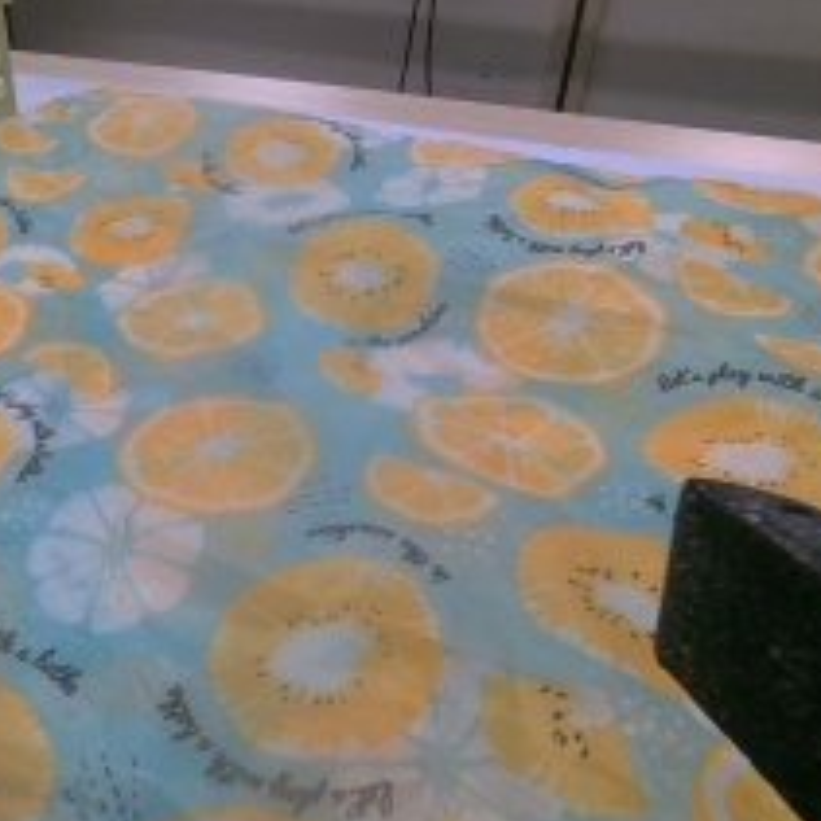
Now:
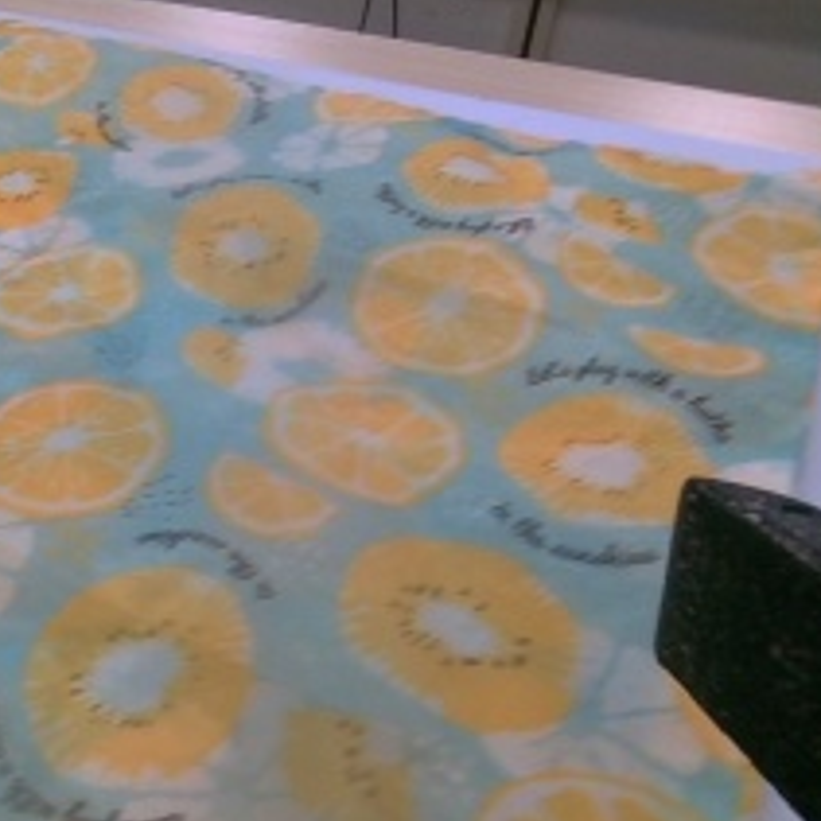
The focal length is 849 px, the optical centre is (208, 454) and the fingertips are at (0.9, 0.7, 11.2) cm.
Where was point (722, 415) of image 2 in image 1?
out of view
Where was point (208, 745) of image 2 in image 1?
[407, 716]
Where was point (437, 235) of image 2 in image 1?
[552, 258]
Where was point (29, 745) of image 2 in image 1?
[224, 722]
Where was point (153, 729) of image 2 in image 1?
[348, 704]
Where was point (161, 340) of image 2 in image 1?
[295, 358]
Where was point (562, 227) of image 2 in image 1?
[672, 249]
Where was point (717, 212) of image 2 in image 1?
out of view
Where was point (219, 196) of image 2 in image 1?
[334, 230]
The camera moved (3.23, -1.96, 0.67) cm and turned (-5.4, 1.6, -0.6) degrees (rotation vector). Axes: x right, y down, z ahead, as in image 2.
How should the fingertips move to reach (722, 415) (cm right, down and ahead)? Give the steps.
Same point in image 1: out of view, so can't triangulate
Estimated depth: about 20.7 cm
Right of the camera = (x - centre x) * depth / focal length = (722 - 208) * 20.7 / 849 = 12.5 cm
Down from the camera = (y - centre y) * depth / focal length = (415 - 454) * 20.7 / 849 = -1.0 cm
From the fingertips = (right, down, depth) - fingertips = (12.5, -1.0, 20.7) - (0.9, 0.7, 11.2) = (11.6, -1.7, 9.5) cm
Between the fingers? no
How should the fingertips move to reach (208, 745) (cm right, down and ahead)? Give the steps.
Same point in image 1: (407, 716)
Lens distortion: small
Without the rotation = (407, 716) rotated by (5.4, -1.6, 0.6) degrees = (375, 631)
Shift in x = 375 - 208 = 167 px
Pixels from centre = 375 - 208 = 167 px
Depth = (focal length * move right - pixels from centre * move ahead) / shift = (849 * 3.23 - 167 * 0.67) / 167 = (2742.27 - 111.89) / 167 = 2630.38 / 167 = 15.8 cm
Right of the camera = (x - centre x) * depth / focal length = (208 - 208) * 15.8 / 849 = 0.0 cm
Down from the camera = (y - centre y) * depth / focal length = (745 - 454) * 15.8 / 849 = 5.4 cm
From the fingertips = (right, down, depth) - fingertips = (0.0, 5.4, 15.8) - (0.9, 0.7, 11.2) = (-0.9, 4.7, 4.6) cm
Between the fingers? no
